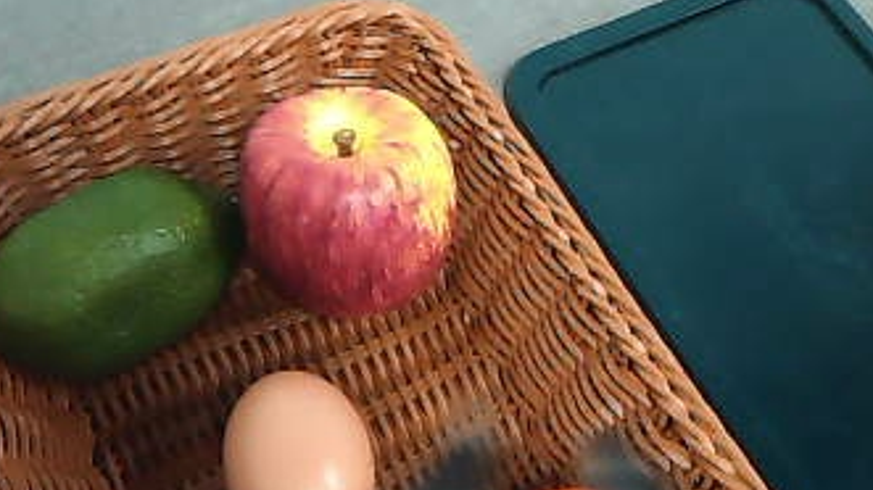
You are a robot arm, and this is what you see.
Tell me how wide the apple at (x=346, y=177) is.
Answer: 6.6cm
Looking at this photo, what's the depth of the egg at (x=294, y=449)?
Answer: 35.1cm
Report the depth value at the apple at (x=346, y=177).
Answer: 36.8cm
